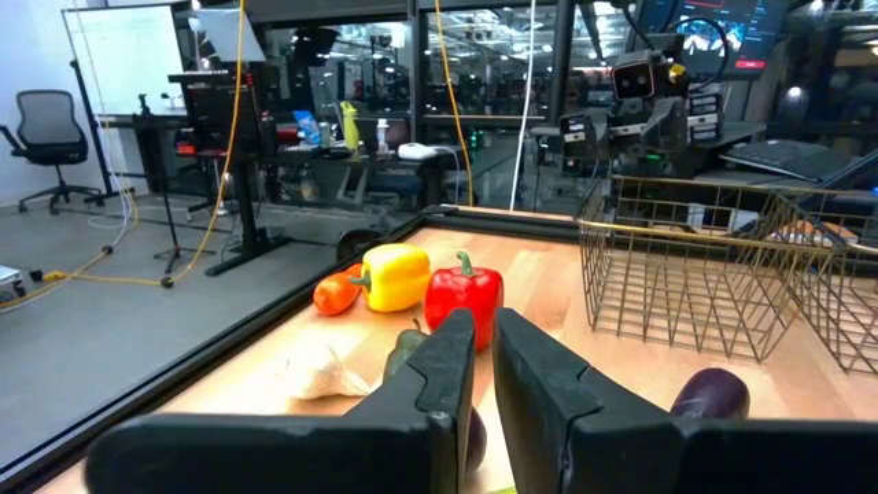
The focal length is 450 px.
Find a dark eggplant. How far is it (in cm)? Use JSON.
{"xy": [715, 395], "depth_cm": 29.4}
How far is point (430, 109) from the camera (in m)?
2.882
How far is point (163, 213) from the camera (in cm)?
341.1
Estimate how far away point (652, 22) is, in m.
0.897
